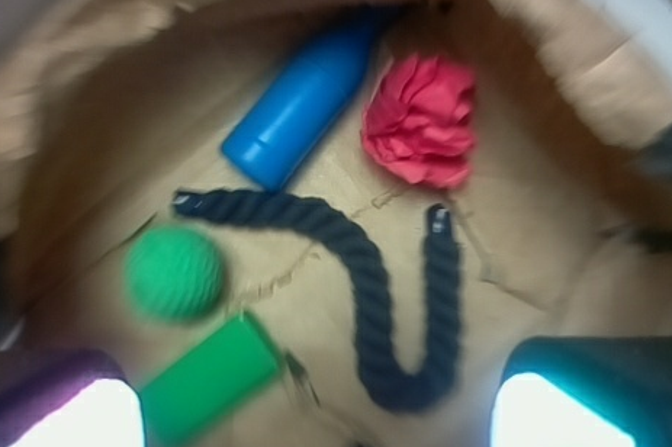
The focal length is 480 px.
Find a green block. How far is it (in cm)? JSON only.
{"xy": [235, 362], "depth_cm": 19.8}
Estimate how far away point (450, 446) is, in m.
0.209
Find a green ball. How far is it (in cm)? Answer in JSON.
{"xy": [174, 270], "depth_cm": 18.8}
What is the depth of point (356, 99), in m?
0.232
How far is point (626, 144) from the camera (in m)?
0.133
